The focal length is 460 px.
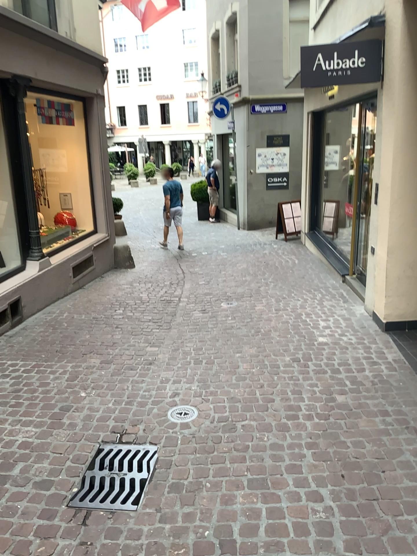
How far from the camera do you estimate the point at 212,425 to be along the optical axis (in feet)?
9.48

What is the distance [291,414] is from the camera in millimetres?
2947

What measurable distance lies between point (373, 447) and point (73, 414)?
187 centimetres

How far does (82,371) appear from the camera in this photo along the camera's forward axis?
145 inches

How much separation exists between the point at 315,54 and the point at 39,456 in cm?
405

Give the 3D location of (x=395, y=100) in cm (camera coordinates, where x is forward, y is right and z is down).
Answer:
(387, 157, -144)

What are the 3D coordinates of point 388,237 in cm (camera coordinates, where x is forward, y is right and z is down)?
(427, 168, -33)

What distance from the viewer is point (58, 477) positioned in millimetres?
2457

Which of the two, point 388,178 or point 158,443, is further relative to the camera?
point 388,178

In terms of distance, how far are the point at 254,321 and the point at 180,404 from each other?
1.71m

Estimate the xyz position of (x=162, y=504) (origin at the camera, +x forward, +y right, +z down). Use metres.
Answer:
(2.26, -0.22, 1.14)

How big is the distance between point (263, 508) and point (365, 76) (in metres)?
3.79

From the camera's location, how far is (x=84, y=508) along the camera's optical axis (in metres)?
2.26

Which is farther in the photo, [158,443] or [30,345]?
[30,345]

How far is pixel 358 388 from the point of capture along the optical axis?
10.6 ft

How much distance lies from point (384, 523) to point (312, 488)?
36cm

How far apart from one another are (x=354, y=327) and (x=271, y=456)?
2.13 m

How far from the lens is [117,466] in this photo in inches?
100

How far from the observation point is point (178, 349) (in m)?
4.09

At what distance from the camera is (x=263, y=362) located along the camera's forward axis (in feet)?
12.3
